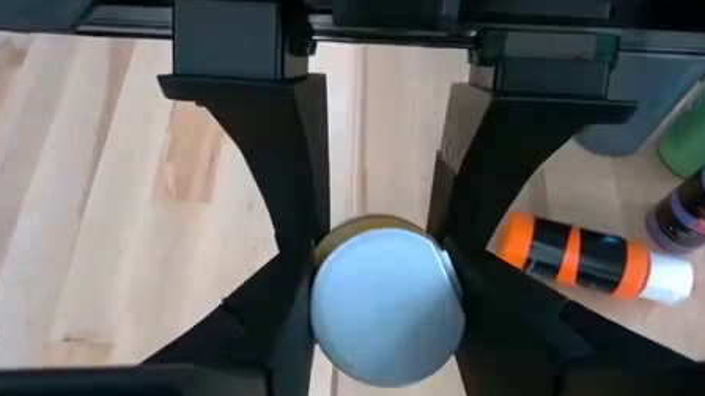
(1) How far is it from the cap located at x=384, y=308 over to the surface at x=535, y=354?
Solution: 26mm
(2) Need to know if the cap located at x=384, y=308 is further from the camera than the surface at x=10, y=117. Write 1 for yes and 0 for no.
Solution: 0
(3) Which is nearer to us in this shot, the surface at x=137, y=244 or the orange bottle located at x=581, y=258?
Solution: the orange bottle located at x=581, y=258
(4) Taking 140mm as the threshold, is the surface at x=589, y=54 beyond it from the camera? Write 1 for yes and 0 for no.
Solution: 0
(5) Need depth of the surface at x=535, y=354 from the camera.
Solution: 69mm
